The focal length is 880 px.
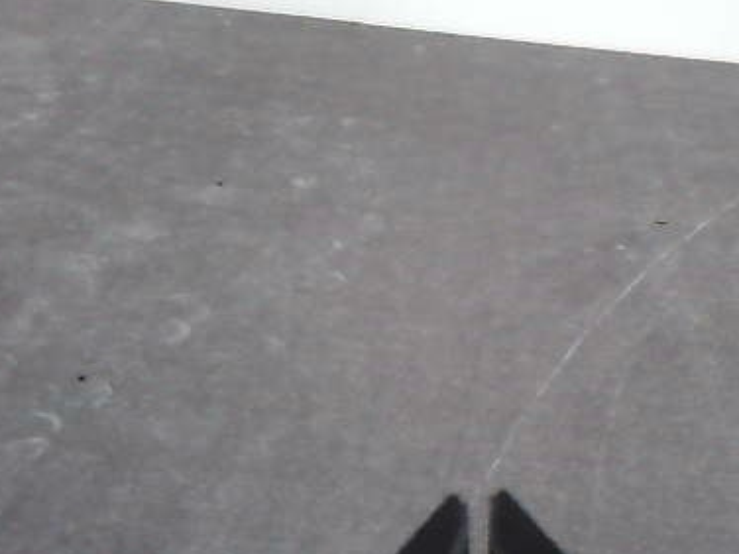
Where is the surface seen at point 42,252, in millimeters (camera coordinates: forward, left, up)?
(390, 135, 10)

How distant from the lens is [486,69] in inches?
24.79

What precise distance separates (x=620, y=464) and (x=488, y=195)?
200mm

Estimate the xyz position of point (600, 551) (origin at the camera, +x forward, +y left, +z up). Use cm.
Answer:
(26.4, -7.1, -8.4)

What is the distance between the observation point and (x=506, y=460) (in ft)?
0.97

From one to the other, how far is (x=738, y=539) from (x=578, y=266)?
0.17 m

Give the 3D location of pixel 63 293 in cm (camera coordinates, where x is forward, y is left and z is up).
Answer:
(36.5, 11.8, -0.7)

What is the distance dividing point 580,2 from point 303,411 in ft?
1.54

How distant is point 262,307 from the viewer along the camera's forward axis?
36.5cm

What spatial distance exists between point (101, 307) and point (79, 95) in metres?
0.22

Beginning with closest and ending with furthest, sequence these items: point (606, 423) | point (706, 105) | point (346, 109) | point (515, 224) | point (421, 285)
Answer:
point (606, 423) < point (421, 285) < point (515, 224) < point (346, 109) < point (706, 105)

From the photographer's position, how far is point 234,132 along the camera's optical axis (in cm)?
50.9

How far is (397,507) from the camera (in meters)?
0.28

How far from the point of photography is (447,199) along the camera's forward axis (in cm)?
45.8

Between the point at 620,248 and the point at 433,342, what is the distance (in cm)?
12.8

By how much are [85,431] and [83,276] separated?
9.5cm

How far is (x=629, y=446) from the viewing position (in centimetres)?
30.4

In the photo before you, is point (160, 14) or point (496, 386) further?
point (160, 14)

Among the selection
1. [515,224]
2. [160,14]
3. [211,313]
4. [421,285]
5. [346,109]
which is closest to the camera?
[211,313]

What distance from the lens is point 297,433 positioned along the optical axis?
303 mm

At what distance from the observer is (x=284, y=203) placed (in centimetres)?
44.2

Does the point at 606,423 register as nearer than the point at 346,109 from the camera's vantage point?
Yes

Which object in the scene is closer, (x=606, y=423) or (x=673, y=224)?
(x=606, y=423)
